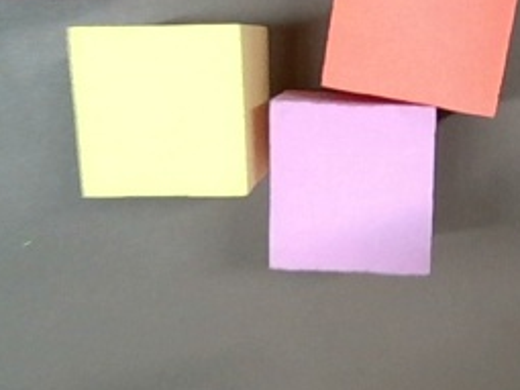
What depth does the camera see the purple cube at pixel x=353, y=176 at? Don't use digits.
two hundred eighty-seven millimetres

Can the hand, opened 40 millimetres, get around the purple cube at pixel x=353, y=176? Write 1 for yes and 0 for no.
0

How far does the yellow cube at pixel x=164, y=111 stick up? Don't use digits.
sixty-two millimetres

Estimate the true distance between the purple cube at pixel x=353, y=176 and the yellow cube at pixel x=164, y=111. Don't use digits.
seventy-one millimetres

